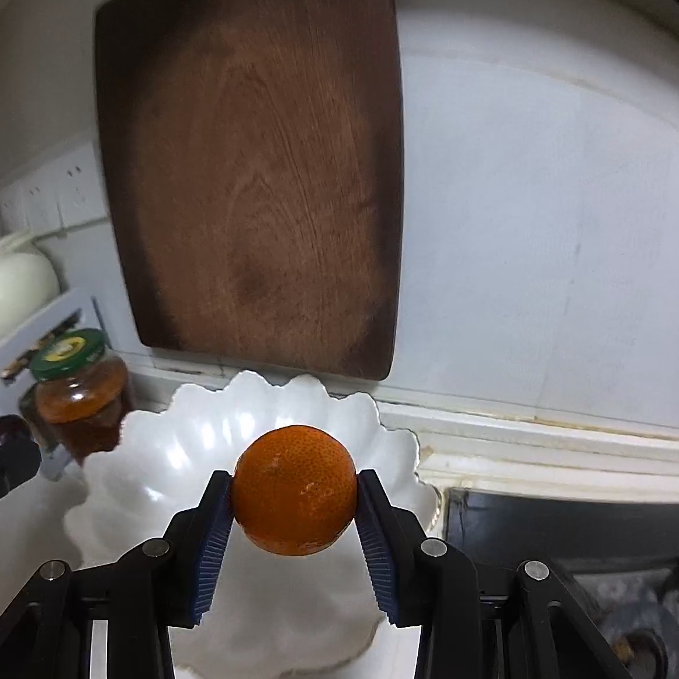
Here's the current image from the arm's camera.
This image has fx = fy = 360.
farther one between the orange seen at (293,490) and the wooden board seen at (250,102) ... The wooden board.
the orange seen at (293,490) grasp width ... 1.6 inches.
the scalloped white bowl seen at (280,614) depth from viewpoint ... 8.8 inches.
